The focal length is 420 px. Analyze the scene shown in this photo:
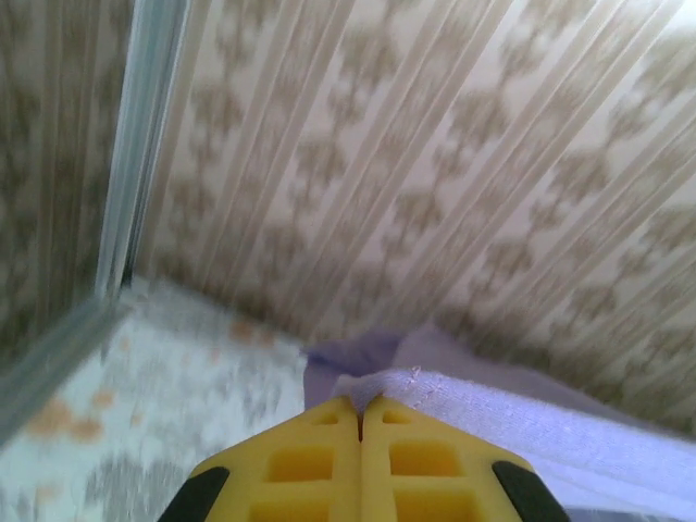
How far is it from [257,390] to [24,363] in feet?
0.929

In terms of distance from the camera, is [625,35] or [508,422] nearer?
[508,422]

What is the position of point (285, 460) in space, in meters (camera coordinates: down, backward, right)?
(0.034, -0.072, -0.011)

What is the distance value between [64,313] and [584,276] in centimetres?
71.9

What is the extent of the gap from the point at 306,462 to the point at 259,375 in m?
0.568

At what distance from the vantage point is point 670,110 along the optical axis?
1.463 ft

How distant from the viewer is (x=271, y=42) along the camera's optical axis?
467mm

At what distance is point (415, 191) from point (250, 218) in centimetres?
23.2

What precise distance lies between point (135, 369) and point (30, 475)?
0.491 feet

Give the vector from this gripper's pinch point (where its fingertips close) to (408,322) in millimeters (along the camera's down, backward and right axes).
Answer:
(60, -563, 86)

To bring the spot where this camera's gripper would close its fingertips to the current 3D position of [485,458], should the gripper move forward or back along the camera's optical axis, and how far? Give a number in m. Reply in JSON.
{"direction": "back", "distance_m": 0.029}

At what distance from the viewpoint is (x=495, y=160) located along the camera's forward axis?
19.78 inches

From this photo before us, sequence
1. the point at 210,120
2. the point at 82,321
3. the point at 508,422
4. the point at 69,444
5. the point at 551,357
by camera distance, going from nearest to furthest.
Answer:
the point at 508,422
the point at 69,444
the point at 210,120
the point at 82,321
the point at 551,357

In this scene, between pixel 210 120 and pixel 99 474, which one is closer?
pixel 99 474

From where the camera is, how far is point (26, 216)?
0.419 metres

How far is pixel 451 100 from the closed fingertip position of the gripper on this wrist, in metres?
0.450

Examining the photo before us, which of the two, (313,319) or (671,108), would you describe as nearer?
(671,108)

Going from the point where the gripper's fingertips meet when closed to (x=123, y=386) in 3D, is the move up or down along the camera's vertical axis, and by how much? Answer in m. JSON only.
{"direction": "down", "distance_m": 0.118}

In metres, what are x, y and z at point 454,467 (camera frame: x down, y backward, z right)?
(0.033, -0.067, 0.016)

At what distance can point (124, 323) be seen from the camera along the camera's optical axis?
576mm

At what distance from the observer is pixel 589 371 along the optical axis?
658mm

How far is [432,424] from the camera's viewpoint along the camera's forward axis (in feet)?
0.251

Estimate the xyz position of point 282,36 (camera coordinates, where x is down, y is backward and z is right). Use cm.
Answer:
(-24.8, -46.2, -7.6)

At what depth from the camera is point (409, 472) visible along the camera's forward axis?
0.074m

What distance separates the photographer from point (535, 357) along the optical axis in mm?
658

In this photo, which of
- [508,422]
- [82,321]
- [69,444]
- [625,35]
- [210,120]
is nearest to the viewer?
[508,422]

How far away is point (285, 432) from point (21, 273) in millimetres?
515
